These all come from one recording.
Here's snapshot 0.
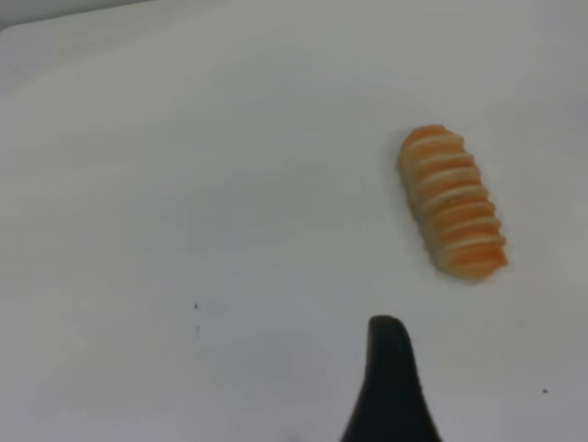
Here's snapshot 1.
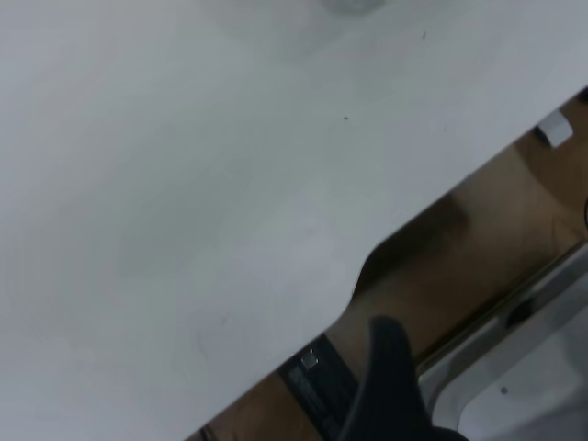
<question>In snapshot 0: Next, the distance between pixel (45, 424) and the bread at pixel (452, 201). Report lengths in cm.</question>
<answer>36.6</answer>
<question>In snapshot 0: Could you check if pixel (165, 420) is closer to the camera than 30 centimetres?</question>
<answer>Nope.</answer>
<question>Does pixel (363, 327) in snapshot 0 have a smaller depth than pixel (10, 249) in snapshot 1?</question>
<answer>Nope.</answer>
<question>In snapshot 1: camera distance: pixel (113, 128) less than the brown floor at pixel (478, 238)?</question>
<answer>Yep.</answer>
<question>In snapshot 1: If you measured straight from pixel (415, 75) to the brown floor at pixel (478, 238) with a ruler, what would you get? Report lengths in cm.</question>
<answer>29.7</answer>
